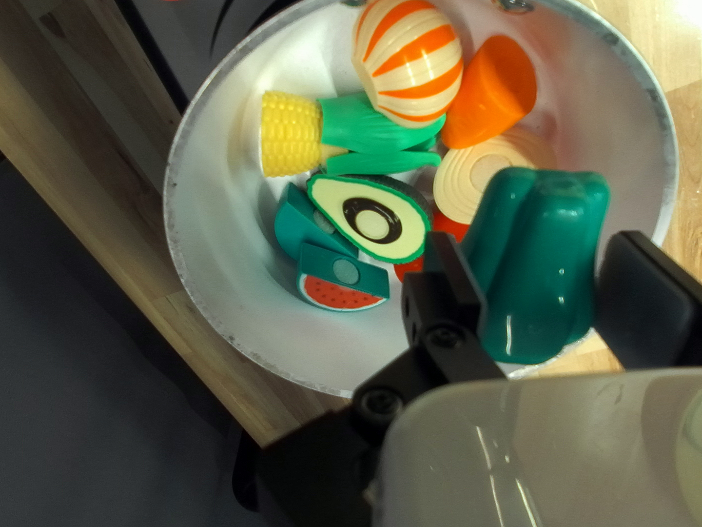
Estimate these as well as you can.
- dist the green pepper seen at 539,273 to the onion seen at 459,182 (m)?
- Roughly 0.107 m in a straight line.
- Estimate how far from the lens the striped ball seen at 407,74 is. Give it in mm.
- I'd say 200 mm.
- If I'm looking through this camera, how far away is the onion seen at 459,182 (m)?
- About 0.244 m from the camera.
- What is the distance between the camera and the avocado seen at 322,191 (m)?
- It's 0.248 m away.
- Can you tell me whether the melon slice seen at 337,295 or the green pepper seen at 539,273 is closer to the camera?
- The green pepper is closest.
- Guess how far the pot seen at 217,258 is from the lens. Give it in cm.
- About 23.3 cm.
